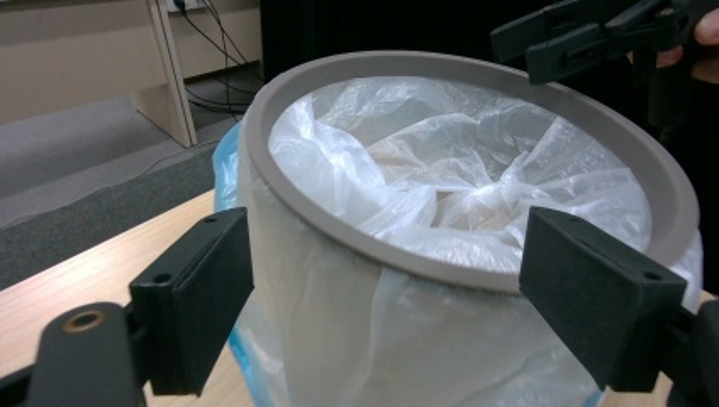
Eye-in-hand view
depth of the point at x=214, y=223: 8.4 centimetres
nearer of the point at x=177, y=53 and the point at x=214, y=380: the point at x=214, y=380
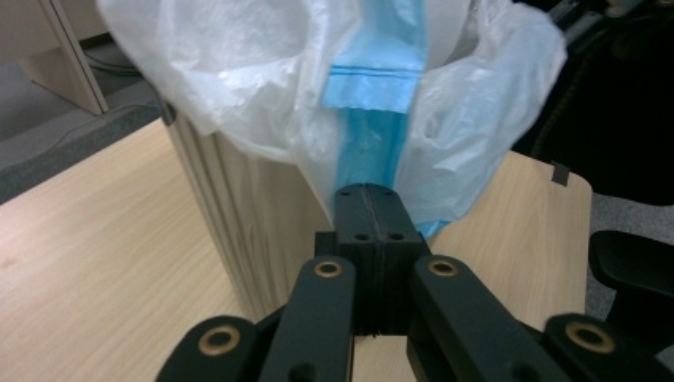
depth of the point at x=415, y=349: 7.9 centimetres
nearer of the point at x=204, y=110 and the point at x=579, y=234: the point at x=204, y=110
